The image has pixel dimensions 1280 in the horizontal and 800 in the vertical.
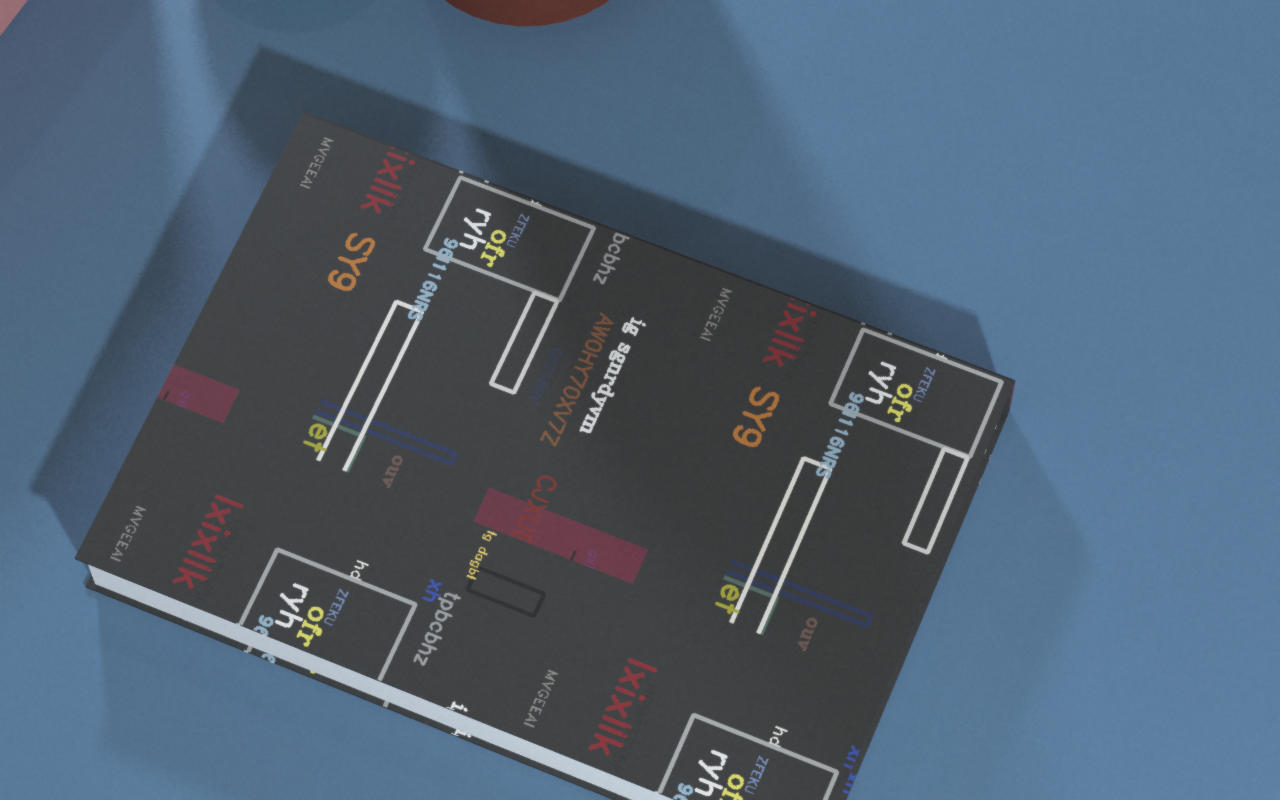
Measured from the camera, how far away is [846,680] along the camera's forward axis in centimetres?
94.4

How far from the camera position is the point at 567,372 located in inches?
38.46

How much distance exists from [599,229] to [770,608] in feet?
0.358

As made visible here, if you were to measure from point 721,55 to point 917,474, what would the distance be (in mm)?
136

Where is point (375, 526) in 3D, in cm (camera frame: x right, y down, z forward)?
(-6.4, 3.1, 96.1)

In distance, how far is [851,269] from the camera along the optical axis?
1.010 metres

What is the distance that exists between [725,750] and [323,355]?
0.142 m

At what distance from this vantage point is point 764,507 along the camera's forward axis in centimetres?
96.2

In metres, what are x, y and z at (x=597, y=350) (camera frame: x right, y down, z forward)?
(-0.010, -0.012, 0.979)

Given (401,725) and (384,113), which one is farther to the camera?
(384,113)

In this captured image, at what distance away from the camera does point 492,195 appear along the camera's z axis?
99.7cm

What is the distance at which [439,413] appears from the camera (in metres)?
0.973

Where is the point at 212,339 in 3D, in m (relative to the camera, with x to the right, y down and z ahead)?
(-0.106, -0.015, 0.981)

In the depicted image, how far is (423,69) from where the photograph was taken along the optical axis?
103.4 cm

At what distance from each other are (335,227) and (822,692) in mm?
172

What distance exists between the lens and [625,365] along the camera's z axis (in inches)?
38.49

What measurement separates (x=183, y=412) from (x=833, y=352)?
16.0 cm

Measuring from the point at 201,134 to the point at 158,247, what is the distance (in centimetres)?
3.4

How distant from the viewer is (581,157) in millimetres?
1023
